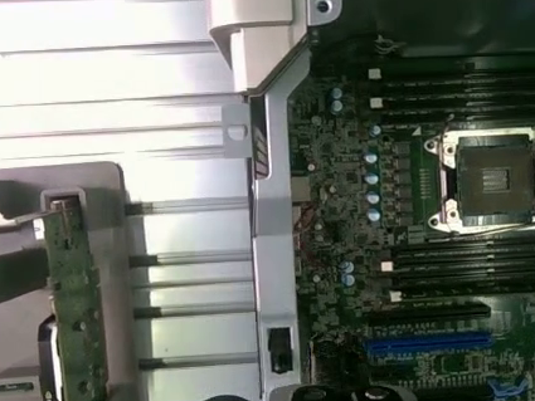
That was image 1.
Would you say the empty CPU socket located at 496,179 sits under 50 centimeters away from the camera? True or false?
true

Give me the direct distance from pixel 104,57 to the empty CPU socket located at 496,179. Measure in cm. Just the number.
30.5

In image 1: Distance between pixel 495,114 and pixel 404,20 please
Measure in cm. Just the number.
13.4

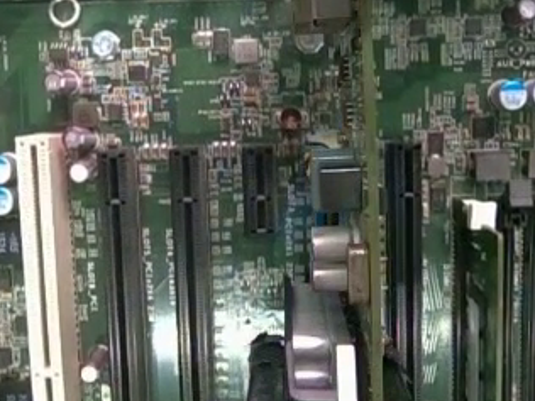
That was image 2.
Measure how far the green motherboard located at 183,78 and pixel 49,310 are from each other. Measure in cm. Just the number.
7.5

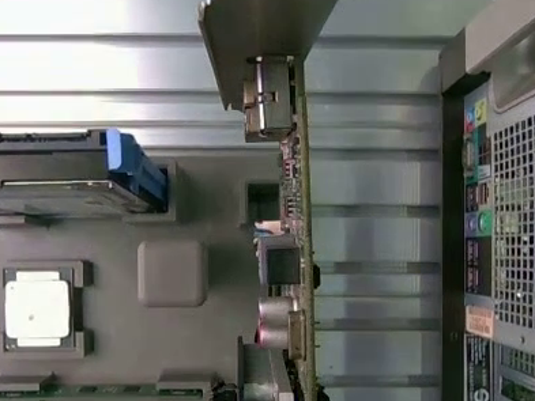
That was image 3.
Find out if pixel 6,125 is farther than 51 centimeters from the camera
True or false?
false

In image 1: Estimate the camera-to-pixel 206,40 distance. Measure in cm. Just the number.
37.7

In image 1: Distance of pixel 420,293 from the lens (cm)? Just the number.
34.3

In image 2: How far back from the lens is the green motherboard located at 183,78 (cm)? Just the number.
19.0

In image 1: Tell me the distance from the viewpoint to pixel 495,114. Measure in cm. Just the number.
34.6

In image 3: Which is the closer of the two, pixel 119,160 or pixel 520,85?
pixel 119,160

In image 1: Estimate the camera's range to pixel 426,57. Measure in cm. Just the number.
34.5

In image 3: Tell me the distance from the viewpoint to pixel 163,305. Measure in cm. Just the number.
22.3

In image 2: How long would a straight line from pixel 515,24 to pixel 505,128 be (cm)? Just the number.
3.0

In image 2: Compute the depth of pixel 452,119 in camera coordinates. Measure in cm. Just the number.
18.9

